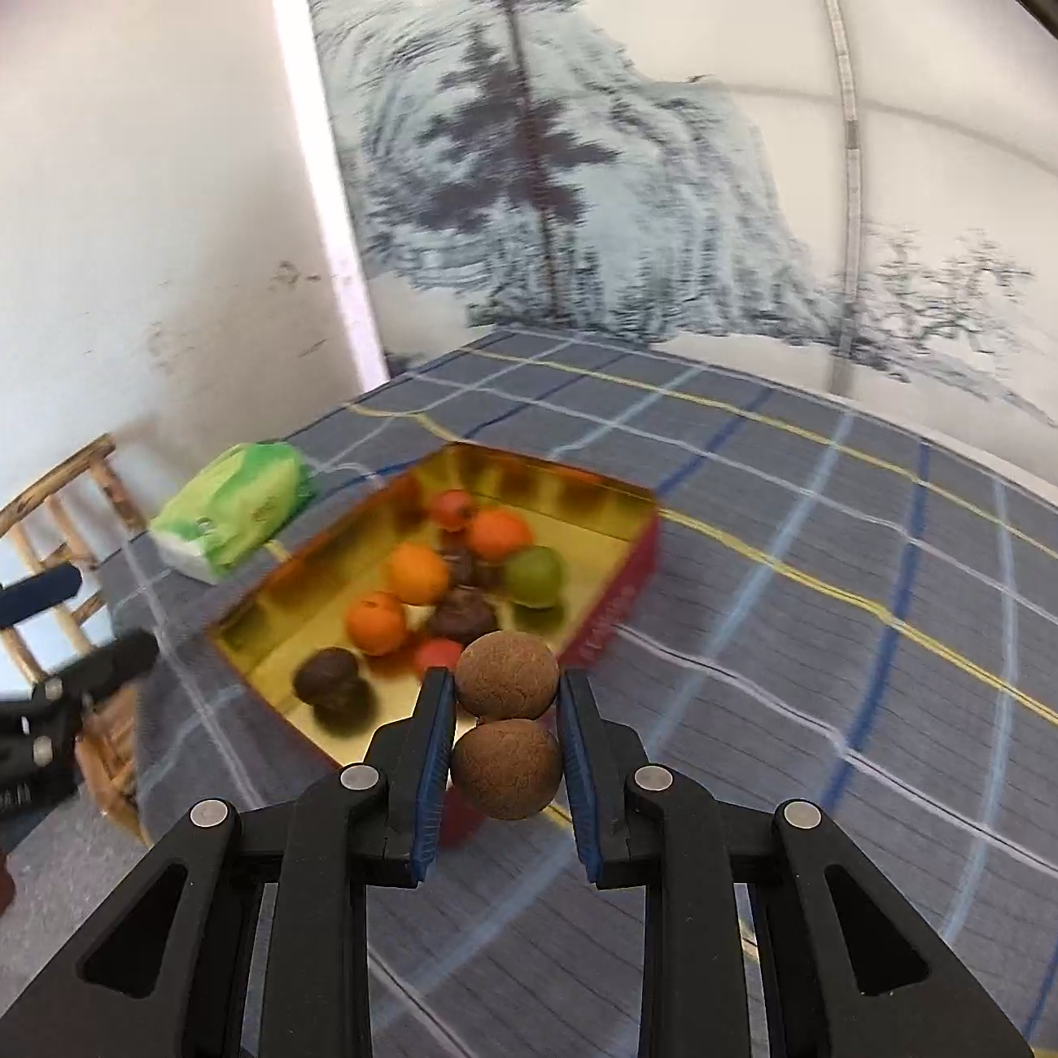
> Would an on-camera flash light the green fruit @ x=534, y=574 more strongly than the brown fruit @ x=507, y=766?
No
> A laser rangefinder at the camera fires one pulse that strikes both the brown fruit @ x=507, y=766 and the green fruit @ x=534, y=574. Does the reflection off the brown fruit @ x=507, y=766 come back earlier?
Yes
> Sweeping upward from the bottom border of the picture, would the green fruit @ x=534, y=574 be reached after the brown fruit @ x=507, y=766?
Yes
